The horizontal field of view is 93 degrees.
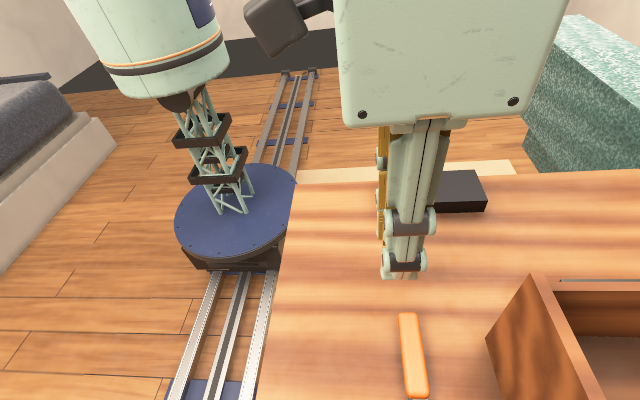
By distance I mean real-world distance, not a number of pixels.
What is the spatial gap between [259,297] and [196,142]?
625 millimetres

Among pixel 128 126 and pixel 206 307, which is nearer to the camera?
pixel 206 307

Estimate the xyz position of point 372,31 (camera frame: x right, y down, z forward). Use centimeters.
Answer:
(1.9, -6.1, 11.0)

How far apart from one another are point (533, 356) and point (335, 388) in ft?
0.54

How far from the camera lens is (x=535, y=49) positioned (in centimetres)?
11.1

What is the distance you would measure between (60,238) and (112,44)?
4.488 feet

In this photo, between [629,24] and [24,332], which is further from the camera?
[629,24]

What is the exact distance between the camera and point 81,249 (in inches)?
57.68

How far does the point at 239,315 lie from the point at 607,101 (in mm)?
1130

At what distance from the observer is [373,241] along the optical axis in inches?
15.17

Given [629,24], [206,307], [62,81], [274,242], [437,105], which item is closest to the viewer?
[437,105]

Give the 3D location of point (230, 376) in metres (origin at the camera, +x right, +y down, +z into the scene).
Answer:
(-0.290, 0.572, 0.984)

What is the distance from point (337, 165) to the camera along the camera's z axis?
65.45 inches

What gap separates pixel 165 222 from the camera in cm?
152.2

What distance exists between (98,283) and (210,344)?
640 millimetres

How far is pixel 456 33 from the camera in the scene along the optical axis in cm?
10.9

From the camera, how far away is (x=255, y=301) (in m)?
1.16

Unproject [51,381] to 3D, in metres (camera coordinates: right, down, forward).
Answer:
(-0.925, 0.625, 1.046)

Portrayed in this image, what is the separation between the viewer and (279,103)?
7.225ft

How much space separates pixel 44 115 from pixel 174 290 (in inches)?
51.62

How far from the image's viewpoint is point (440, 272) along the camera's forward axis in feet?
1.13

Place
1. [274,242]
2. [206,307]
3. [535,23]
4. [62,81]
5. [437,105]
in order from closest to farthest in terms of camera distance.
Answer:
1. [535,23]
2. [437,105]
3. [274,242]
4. [206,307]
5. [62,81]

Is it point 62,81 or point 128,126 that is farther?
point 62,81
